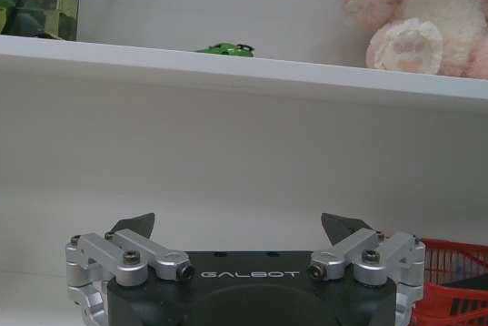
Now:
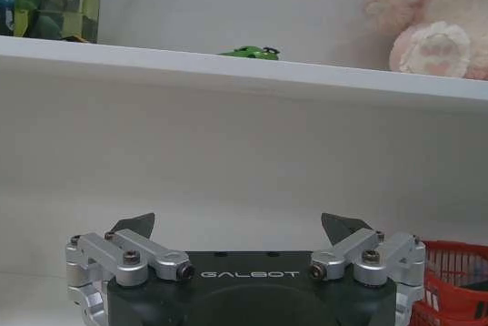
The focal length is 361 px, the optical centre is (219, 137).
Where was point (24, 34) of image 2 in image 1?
[1, 31]
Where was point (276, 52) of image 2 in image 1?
[251, 49]
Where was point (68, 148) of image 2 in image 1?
[51, 146]
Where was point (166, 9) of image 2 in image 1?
[149, 7]
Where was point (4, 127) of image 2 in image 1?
out of view
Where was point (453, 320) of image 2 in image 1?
[428, 317]
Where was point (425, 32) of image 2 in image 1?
[398, 29]
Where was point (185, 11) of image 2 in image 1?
[168, 9]
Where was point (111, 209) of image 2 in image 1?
[94, 207]
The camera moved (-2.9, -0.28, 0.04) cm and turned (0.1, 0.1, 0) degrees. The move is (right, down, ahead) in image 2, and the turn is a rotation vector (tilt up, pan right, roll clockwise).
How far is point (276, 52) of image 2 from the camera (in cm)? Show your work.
Same point in image 1: (251, 49)
Lens distortion: small
Without the rotation = (251, 49) rotated by (-0.1, -0.1, 0) degrees = (250, 50)
Disparity in x = 250 − 276 = -26 px
Pixels from centre = 250 − 219 = 31 px
Depth = (focal length × move right − pixels from centre × move ahead) ÷ disparity = (361 × (-2.9) − 31 × 0.04) ÷ (-26) = (-1046.9 − 1.24) ÷ (-26) = -1048.14 ÷ (-26) = 40.3 cm
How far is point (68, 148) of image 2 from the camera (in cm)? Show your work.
Same point in image 1: (51, 146)
Lens distortion: small
Without the rotation = (51, 146) rotated by (-0.1, -0.1, 0) degrees = (50, 147)
Disparity in x = 50 − 68 = -18 px
Pixels from centre = 50 − 219 = -169 px
Depth = (focal length × move right − pixels from centre × move ahead) ÷ disparity = (361 × (-2.9) − (-169) × 0.04) ÷ (-18) = (-1046.9 − (-6.76)) ÷ (-18) = -1040.14 ÷ (-18) = 57.8 cm
